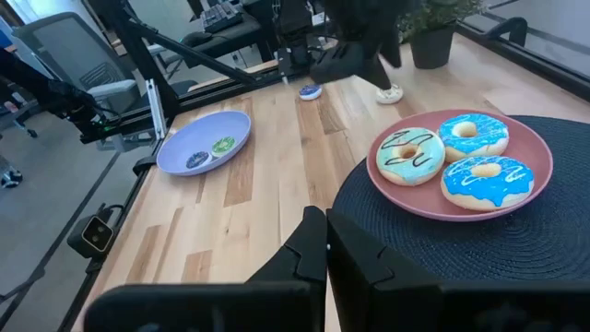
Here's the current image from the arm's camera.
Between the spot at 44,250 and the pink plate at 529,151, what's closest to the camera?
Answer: The nearer one is the pink plate at 529,151.
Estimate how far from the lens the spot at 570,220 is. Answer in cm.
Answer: The depth is 28 cm.
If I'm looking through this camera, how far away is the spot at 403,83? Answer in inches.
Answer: It's roughly 23 in from the lens.
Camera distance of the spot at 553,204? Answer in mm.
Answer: Around 301 mm.
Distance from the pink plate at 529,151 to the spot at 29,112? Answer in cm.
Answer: Roughly 527 cm in a straight line.
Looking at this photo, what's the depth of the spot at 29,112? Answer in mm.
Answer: Roughly 3922 mm from the viewpoint.
